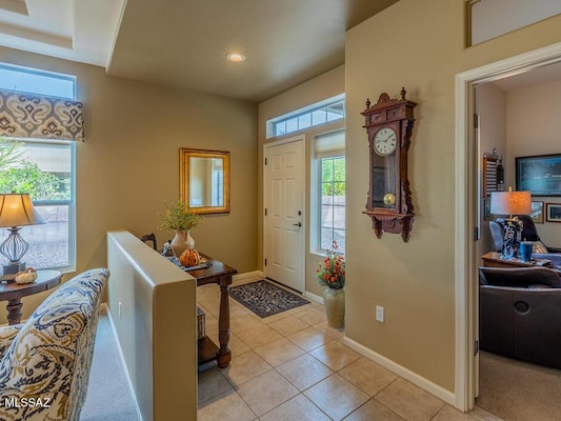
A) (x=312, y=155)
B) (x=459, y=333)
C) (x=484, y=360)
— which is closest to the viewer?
(x=459, y=333)

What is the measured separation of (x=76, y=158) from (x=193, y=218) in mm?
1793

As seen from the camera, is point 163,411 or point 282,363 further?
point 282,363

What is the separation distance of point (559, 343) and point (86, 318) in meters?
3.07

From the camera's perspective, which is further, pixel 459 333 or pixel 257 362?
pixel 257 362

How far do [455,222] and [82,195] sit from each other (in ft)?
12.3

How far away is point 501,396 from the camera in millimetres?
1901

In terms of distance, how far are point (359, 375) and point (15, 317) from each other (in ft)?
9.34

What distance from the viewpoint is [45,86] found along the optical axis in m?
3.39

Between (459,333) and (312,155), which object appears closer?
(459,333)

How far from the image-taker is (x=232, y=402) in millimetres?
1982

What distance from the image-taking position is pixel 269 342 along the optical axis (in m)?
2.75

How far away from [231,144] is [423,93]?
3051 mm

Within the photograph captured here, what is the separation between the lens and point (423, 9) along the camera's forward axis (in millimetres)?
1955

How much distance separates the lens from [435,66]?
1.92 m

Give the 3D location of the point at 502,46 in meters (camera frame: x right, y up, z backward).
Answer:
(1.24, 0.91, -1.58)

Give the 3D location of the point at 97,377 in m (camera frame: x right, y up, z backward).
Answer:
(-1.36, -1.25, -2.33)

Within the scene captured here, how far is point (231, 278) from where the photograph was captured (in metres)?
2.34

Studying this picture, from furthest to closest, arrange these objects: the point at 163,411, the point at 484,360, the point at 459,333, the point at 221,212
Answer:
the point at 221,212 > the point at 484,360 > the point at 459,333 > the point at 163,411

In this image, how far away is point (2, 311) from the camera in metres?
3.21

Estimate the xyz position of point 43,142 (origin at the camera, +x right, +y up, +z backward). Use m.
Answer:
(-2.49, 0.72, -3.34)

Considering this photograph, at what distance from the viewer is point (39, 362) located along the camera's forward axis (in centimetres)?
113

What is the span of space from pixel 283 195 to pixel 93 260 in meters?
2.43
